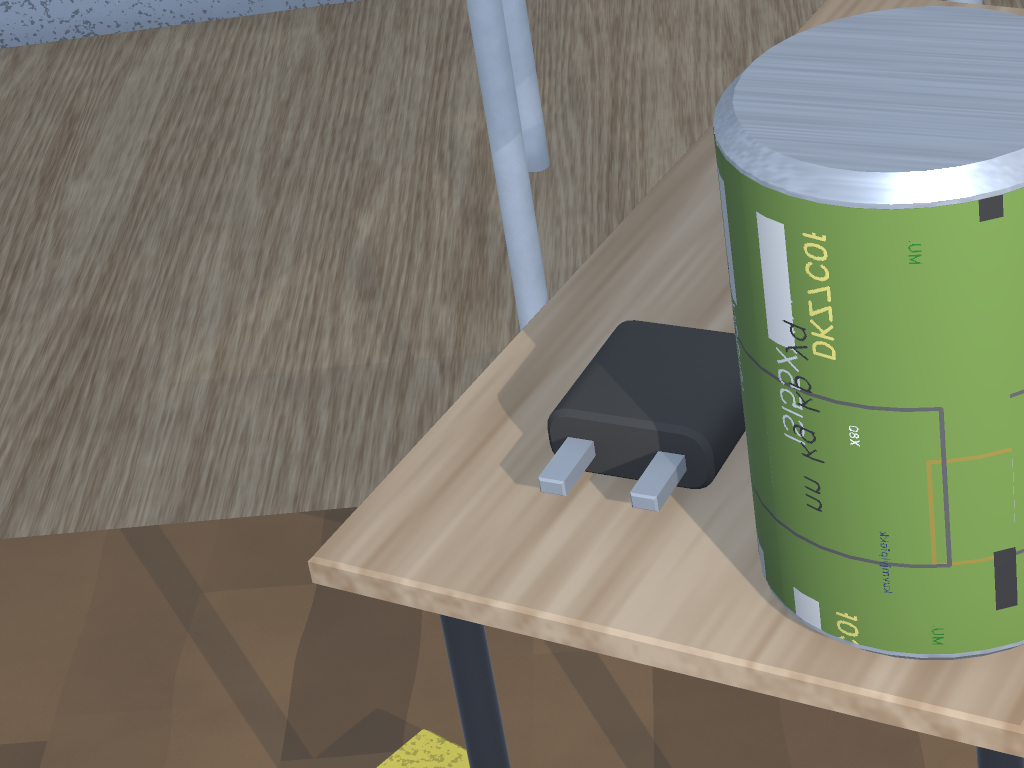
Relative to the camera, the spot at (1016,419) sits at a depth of 45.2 centimetres.
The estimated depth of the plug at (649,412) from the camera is 54.2 centimetres.
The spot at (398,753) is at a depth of 79.4 centimetres.
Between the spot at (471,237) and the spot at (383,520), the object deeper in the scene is the spot at (471,237).
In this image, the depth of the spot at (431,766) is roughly 78.6 centimetres.
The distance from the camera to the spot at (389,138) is 257.2 centimetres.
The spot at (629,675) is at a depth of 86.1 centimetres.
